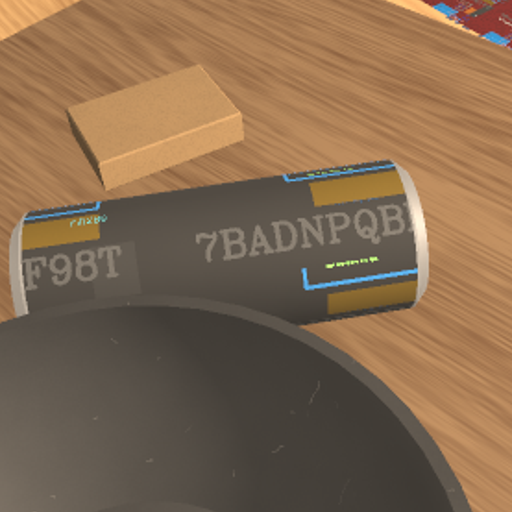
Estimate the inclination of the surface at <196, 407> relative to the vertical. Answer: 40 degrees.
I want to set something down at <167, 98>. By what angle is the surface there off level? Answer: 0 degrees.
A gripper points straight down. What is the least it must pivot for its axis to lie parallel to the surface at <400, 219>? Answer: 57 degrees.
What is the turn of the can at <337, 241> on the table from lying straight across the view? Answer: 8 degrees.
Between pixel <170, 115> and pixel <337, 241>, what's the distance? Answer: 135 mm.
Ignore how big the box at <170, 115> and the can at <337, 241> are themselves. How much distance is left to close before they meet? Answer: 50 mm.
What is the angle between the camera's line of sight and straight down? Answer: 44 degrees.
